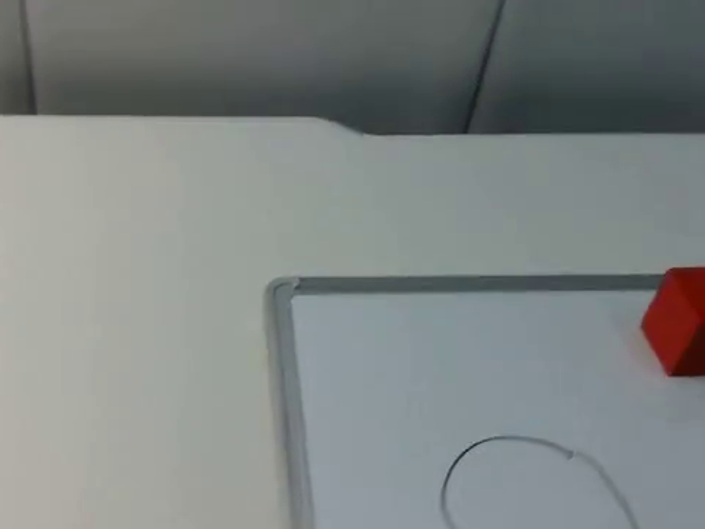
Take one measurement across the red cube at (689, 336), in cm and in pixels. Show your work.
Physical size ≈ 6.8 cm
Edge pixels: (689, 268), (689, 375)
Size in pixels = 375 - 268 = 107 px
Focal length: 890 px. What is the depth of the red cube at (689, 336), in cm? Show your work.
Distance from the camera = focal length · physical size / size in pixels = 890 · 6.8 / 107 = 56.6 cm
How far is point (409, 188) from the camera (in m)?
0.711
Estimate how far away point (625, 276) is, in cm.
63.9
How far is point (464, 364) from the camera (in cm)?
56.7
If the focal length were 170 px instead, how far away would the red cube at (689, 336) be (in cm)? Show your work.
Distance from the camera = focal length · physical size / size in pixels = 170 · 6.8 / 107 = 10.8 cm
